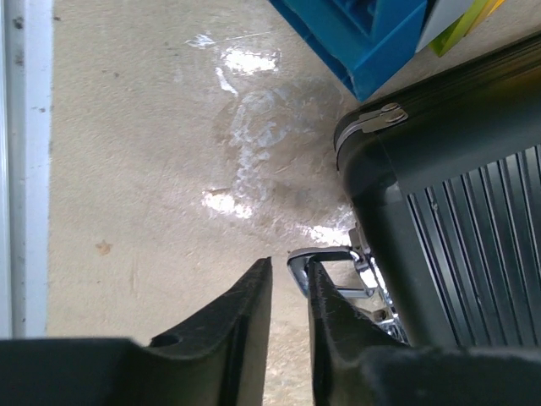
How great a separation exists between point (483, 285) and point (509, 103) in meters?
0.057

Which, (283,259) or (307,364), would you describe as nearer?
(283,259)

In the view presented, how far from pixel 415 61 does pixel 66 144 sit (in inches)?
6.13

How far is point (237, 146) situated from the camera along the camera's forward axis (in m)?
0.164

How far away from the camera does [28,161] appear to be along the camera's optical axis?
18.2 centimetres

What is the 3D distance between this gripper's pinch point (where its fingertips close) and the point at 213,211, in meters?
0.052

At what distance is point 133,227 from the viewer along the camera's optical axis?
0.188 metres

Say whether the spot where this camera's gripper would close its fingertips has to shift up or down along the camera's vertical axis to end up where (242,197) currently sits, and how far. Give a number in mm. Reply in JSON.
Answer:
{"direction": "up", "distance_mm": 28}

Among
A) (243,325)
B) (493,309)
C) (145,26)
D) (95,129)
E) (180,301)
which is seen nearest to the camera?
(243,325)

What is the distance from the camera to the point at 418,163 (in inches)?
3.71

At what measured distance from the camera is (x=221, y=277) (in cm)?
19.7

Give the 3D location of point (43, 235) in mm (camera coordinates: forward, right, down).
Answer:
(198, -116, 17)

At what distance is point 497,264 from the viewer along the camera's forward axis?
106 millimetres

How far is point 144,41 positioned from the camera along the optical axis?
0.150 meters

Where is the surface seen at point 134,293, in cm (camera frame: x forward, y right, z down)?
(20.7, -7.4, 5.0)

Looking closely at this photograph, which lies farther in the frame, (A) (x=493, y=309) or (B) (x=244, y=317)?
(A) (x=493, y=309)

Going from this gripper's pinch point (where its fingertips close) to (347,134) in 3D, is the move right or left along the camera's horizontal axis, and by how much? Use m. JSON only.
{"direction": "right", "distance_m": 0.018}

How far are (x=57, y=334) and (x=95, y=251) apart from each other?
0.070 metres

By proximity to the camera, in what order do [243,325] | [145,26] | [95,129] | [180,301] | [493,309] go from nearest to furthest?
1. [243,325]
2. [493,309]
3. [145,26]
4. [95,129]
5. [180,301]

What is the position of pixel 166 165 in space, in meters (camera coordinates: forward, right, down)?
(0.172, -0.047, -0.017)

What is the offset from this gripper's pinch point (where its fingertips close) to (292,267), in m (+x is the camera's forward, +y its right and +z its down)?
(0.036, 0.004, 0.007)

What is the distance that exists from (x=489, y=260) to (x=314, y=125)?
8.6cm

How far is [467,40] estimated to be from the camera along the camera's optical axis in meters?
0.133

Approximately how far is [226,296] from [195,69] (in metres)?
0.096

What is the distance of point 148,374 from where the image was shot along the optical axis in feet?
0.125

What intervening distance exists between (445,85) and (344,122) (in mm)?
39
